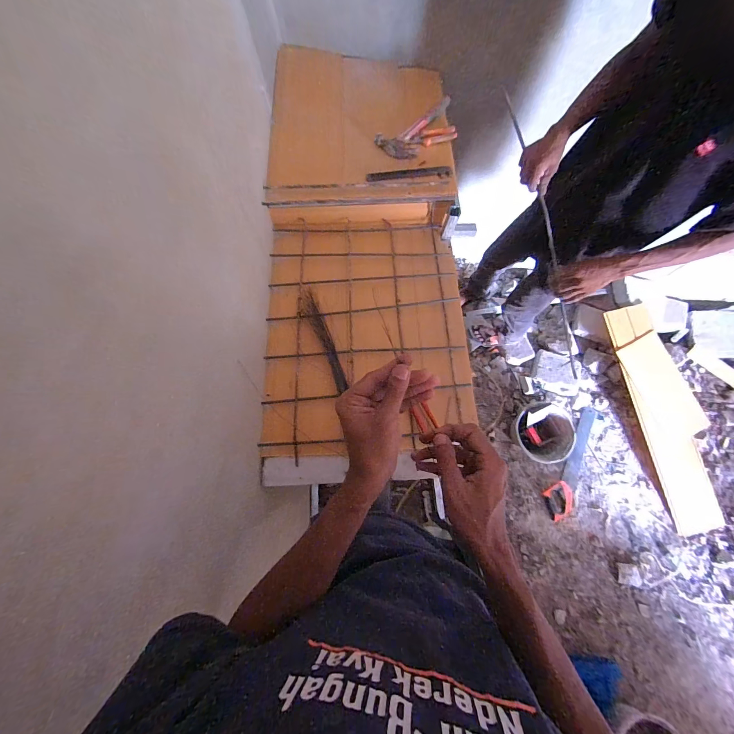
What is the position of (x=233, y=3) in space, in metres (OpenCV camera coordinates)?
(-0.322, -0.884, 0.765)

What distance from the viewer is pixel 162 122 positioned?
435mm

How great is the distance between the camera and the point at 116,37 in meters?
0.360

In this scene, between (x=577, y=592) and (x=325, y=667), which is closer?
(x=325, y=667)

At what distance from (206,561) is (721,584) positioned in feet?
7.079

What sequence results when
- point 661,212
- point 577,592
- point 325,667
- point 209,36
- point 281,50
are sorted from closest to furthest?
point 325,667 → point 209,36 → point 661,212 → point 281,50 → point 577,592

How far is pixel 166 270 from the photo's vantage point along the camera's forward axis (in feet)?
1.374

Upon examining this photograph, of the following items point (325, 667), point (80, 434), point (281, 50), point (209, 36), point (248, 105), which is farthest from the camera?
point (281, 50)

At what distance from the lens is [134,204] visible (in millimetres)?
369

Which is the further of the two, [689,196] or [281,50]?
[281,50]

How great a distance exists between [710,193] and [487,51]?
33.71 inches

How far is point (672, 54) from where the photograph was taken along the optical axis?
0.581m

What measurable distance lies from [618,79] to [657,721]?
6.674 feet

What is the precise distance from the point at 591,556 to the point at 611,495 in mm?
296

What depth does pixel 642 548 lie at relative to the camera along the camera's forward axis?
4.730 feet

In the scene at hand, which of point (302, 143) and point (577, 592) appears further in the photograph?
point (577, 592)

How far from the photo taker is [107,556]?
0.328 m

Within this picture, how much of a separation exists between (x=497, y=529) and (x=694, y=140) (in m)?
0.816

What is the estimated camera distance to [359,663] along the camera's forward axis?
0.261 meters

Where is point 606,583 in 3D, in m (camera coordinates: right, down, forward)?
(1.051, 0.949, 1.406)

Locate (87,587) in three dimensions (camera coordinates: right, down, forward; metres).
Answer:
(-0.269, 0.212, 0.307)

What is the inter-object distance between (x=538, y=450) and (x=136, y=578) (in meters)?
1.468

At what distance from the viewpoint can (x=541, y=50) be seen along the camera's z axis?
98.6 centimetres
